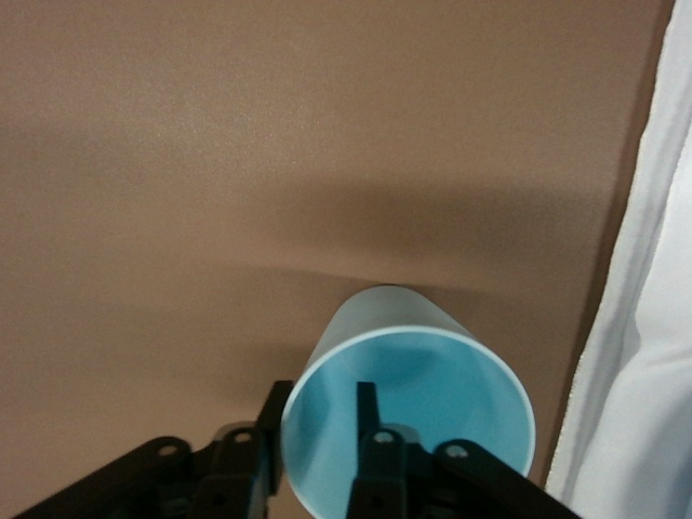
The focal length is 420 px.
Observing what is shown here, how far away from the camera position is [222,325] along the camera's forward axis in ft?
0.66

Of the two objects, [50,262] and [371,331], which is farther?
[50,262]

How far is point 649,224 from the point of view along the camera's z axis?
7.54 inches

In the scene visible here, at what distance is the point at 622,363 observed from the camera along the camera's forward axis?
8.06 inches

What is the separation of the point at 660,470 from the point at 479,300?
13.6 centimetres

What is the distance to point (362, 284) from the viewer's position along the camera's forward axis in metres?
0.20

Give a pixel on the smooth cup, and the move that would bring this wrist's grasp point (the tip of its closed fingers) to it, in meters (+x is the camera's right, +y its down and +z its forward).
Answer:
[409, 415], offset (0.037, 0.006, 0.024)

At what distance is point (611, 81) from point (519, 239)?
0.253 ft

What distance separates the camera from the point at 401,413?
0.625 ft

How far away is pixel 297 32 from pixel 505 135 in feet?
0.33

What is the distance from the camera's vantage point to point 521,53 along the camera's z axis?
0.18 meters

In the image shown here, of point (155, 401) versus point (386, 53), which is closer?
point (386, 53)

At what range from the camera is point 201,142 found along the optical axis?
18.4 cm

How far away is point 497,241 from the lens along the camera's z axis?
0.19 meters

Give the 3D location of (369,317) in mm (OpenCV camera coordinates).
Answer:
(7, 18, 140)

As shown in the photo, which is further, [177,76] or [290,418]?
[177,76]

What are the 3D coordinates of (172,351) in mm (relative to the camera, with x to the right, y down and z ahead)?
(-87, 43, 204)

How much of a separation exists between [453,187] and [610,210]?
7.4 centimetres
